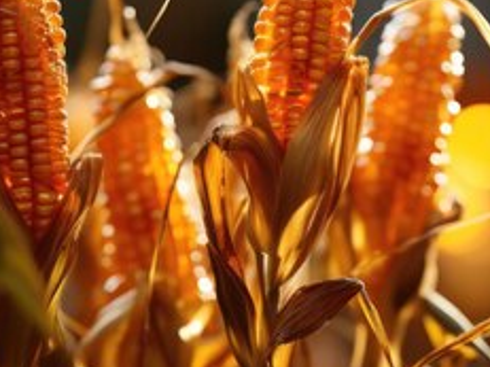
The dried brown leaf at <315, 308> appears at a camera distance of 1.17 m.
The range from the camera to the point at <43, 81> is 1.16 m.
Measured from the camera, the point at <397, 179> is 1.33 m away.
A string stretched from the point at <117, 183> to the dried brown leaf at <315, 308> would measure 0.18 m.
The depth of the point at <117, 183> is 1.30 m.
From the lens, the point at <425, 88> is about 1.33 m away.
